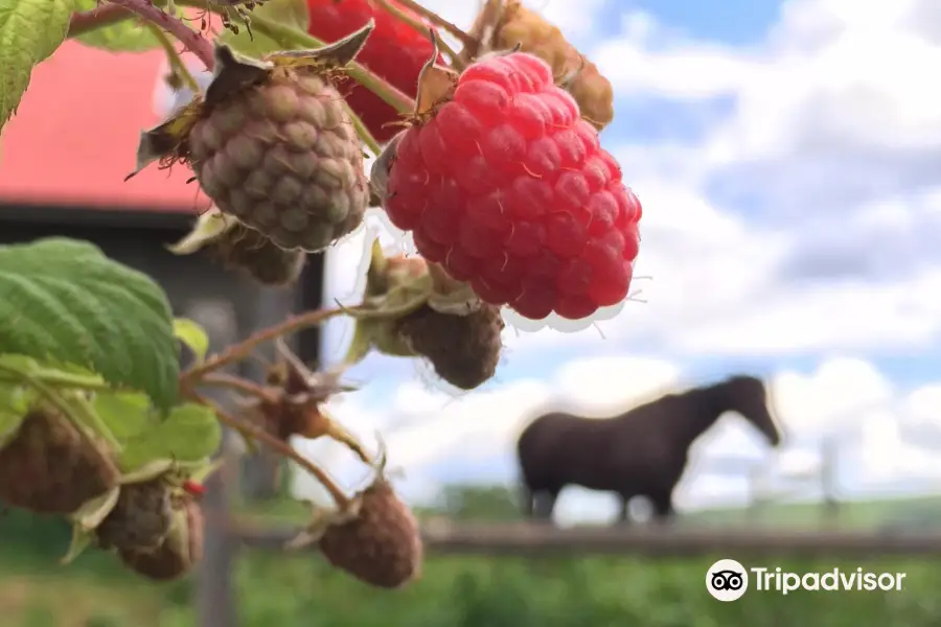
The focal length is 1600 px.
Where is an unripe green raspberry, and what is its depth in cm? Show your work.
Position in the image: (284, 159)
Edges: (228, 98), (349, 232)
Span in pixels = √((349 − 228)² + (232 − 98)²) = 181 px
Real span ≈ 1.5 cm
Depth = focal length × real span / span in pixels = 1600 × 1.5 / 181 = 13.3 cm
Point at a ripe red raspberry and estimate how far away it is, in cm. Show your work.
Position in the image: (518, 194)
Edges: (444, 102), (607, 303)
Span in pixels = √((607 − 444)² + (303 − 102)²) = 259 px
Real span ≈ 2.2 cm
Depth = focal length × real span / span in pixels = 1600 × 2.2 / 259 = 13.6 cm
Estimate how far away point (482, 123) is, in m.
0.140
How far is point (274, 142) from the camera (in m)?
0.129
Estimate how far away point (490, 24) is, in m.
0.155
